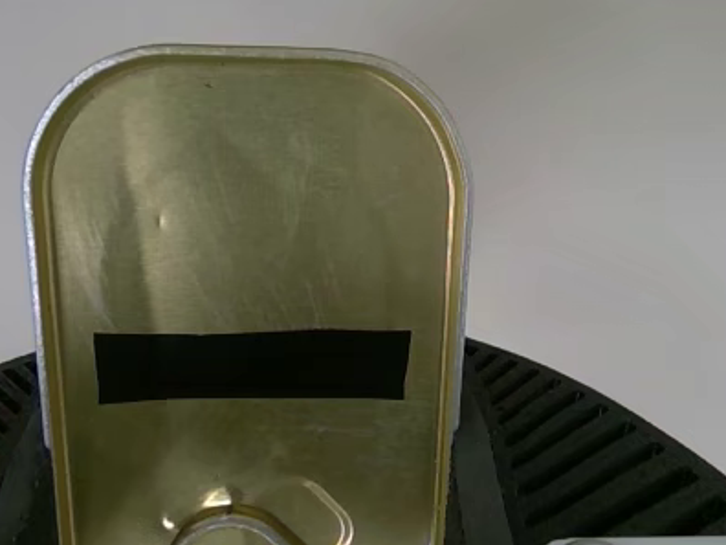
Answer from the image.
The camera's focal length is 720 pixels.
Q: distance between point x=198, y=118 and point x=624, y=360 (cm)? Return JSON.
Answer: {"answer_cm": 20.9}
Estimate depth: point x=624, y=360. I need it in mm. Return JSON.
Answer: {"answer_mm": 257}
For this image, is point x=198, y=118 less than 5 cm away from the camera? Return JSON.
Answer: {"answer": false}
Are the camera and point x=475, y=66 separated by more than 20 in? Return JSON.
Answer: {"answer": false}
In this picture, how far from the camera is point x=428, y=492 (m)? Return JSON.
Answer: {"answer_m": 0.094}
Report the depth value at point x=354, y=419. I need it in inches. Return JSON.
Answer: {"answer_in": 3.6}
